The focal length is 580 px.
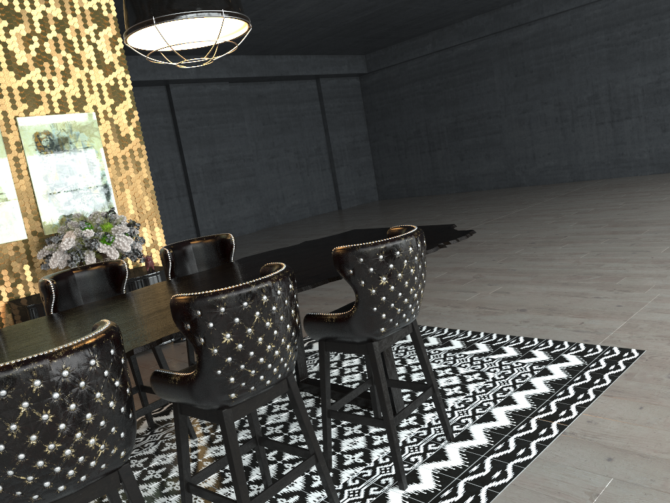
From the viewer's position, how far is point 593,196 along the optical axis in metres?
10.7

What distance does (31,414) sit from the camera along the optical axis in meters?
1.45

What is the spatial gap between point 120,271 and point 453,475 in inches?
84.3

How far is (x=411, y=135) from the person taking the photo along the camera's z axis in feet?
55.0

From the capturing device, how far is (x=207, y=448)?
3.24 m

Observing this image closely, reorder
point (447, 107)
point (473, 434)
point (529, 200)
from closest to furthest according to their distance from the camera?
point (473, 434)
point (529, 200)
point (447, 107)

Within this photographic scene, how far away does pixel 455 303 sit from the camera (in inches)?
207

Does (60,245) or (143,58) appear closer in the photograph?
(60,245)

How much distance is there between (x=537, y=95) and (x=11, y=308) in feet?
40.6

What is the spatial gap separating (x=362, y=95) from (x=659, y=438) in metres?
16.1

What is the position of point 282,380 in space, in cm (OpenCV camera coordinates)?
(-20, 51, 219)

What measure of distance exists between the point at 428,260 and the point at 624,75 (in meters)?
8.04

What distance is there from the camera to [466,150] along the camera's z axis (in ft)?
51.1

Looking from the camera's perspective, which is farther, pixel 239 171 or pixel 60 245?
pixel 239 171

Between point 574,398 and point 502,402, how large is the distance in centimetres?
37

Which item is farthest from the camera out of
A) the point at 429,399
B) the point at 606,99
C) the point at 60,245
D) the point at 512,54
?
the point at 512,54

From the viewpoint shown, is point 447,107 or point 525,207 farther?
point 447,107

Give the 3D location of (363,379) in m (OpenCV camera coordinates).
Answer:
(0.19, 0.88, 3.84)

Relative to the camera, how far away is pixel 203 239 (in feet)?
12.8

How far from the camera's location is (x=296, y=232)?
43.6 ft

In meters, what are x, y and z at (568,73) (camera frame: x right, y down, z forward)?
(5.32, -3.92, 13.22)

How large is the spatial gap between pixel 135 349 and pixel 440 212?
35.1 feet

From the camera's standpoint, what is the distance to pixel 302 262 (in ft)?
10.6
